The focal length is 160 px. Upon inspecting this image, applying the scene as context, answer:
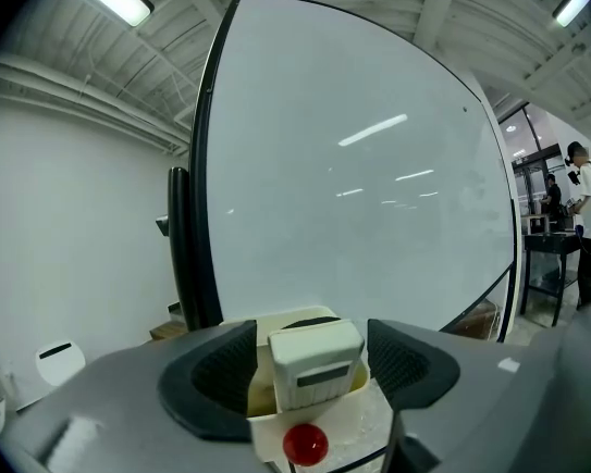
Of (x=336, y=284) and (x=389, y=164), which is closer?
(x=336, y=284)

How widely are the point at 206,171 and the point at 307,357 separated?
197mm

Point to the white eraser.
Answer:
(315,364)

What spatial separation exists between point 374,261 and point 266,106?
0.254 metres

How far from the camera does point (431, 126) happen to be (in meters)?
0.252

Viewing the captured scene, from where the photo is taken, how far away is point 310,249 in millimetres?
190

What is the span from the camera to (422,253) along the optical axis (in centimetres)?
22.7

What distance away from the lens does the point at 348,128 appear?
205 mm

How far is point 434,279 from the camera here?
234mm

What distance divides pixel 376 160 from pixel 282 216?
16.2 cm

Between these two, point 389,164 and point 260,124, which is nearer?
point 260,124

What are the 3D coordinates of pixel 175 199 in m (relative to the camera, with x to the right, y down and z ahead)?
(-0.124, -0.038, 0.151)

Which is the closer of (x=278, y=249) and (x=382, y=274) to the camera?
(x=278, y=249)

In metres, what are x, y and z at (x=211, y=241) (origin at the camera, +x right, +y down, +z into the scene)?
(-0.090, 0.005, 0.169)

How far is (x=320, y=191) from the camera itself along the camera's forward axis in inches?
7.64

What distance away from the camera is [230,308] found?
17.1 centimetres

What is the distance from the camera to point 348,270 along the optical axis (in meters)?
0.199

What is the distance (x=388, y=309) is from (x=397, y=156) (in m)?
0.245
